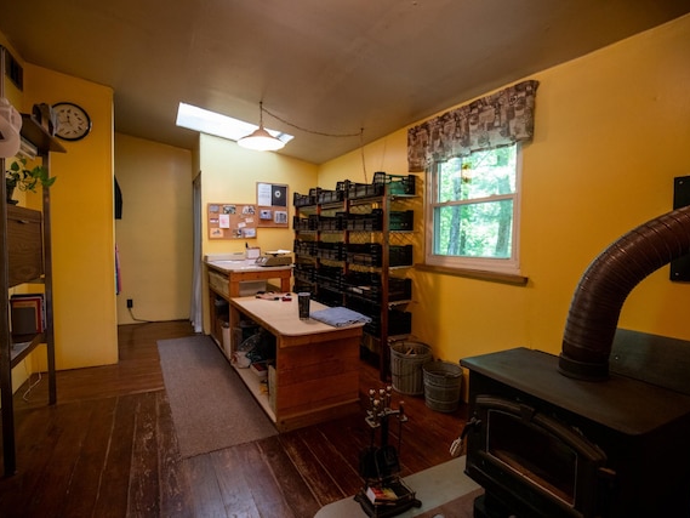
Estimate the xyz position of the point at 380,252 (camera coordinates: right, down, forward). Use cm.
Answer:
(30, -5, 295)

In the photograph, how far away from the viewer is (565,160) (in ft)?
6.43

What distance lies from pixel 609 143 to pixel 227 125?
366 centimetres

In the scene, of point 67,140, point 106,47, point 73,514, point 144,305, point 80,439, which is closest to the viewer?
point 73,514

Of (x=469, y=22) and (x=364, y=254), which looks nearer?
(x=469, y=22)

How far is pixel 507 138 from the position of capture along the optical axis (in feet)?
7.13

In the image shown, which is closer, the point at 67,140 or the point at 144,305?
the point at 67,140

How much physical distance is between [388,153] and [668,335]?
97.6 inches

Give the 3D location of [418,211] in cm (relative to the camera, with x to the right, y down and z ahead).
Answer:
(65, -42, 304)

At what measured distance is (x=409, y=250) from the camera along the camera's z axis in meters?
3.07

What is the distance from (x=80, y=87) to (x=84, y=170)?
2.43 feet

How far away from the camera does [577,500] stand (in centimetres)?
109

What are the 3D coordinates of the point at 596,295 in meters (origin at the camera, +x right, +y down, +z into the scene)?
(0.86, 0.13, 1.21)

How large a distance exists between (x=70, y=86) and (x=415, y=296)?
362 cm

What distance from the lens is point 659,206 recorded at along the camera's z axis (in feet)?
5.23

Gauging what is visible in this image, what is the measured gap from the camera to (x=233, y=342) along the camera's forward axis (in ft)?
10.4

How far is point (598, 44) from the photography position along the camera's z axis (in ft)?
5.68

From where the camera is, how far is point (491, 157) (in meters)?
2.45

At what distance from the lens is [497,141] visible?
2225mm

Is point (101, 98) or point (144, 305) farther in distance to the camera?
point (144, 305)

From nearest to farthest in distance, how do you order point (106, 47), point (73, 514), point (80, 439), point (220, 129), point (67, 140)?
point (73, 514) → point (80, 439) → point (106, 47) → point (67, 140) → point (220, 129)

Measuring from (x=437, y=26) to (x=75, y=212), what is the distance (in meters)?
3.32

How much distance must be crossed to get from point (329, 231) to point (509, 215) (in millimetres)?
1907
